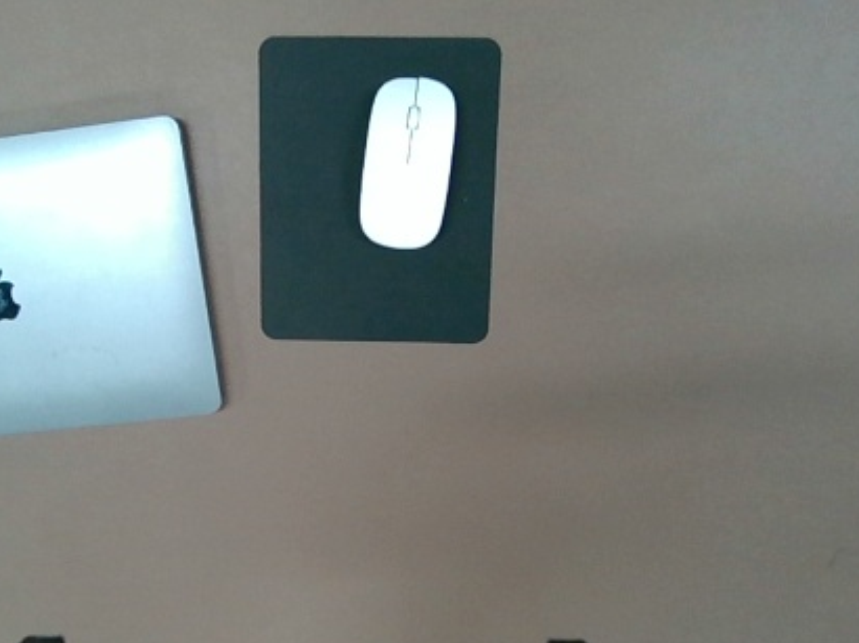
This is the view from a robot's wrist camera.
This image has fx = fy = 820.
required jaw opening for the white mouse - 5.6 cm.
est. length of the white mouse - 11.3 cm.
